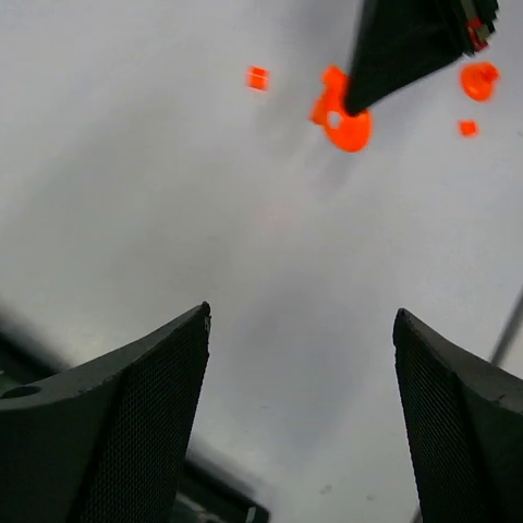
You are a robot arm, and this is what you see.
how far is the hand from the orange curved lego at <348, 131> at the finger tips approx. 18 centimetres
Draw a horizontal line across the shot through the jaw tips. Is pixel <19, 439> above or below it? below
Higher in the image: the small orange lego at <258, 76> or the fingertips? the small orange lego at <258, 76>
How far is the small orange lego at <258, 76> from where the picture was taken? approx. 39 centimetres
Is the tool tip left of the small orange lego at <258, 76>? no
